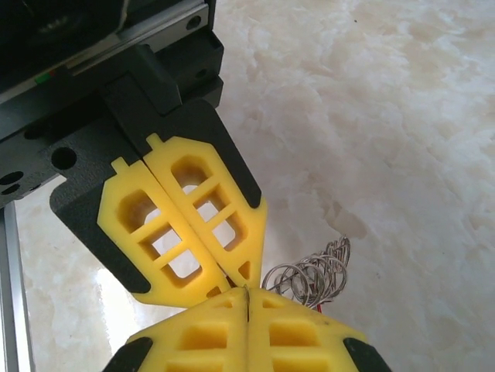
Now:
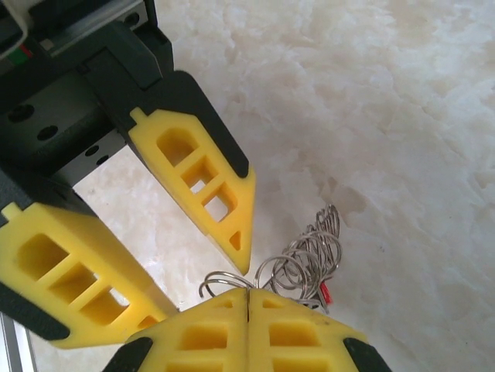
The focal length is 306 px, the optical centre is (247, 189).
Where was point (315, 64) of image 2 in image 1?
[331, 93]
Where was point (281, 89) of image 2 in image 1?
[297, 112]
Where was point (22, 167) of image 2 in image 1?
moved
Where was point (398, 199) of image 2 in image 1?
[397, 230]
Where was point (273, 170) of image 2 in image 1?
[282, 189]
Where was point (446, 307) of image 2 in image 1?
[433, 337]
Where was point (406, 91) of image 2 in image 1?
[413, 130]
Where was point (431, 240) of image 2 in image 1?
[424, 273]
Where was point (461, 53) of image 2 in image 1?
[466, 102]
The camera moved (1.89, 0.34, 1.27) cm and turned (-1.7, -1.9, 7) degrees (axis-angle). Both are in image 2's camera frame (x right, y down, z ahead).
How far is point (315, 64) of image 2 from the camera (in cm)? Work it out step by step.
Same point in image 1: (331, 93)
Lens distortion: small
Without the rotation = (331, 93) rotated by (1.7, 1.9, -7) degrees = (330, 72)
Shift in x = 330 - 315 = 15 px
Pixels from centre = 330 - 247 = 83 px
Depth = (focal length * move right - pixels from centre * move ahead) / shift = (306 * 1.89 - 83 * 1.27) / 15 = (578.34 - 105.41) / 15 = 472.93 / 15 = 31.5 cm
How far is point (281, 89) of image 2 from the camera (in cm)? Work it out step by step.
Same point in image 1: (297, 112)
Lens distortion: small
Without the rotation = (297, 112) rotated by (1.7, 1.9, -7) degrees = (297, 96)
Shift in x = 297 - 281 = 16 px
Pixels from centre = 297 - 247 = 50 px
Depth = (focal length * move right - pixels from centre * move ahead) / shift = (306 * 1.89 - 50 * 1.27) / 16 = (578.34 - 63.5) / 16 = 514.84 / 16 = 32.2 cm
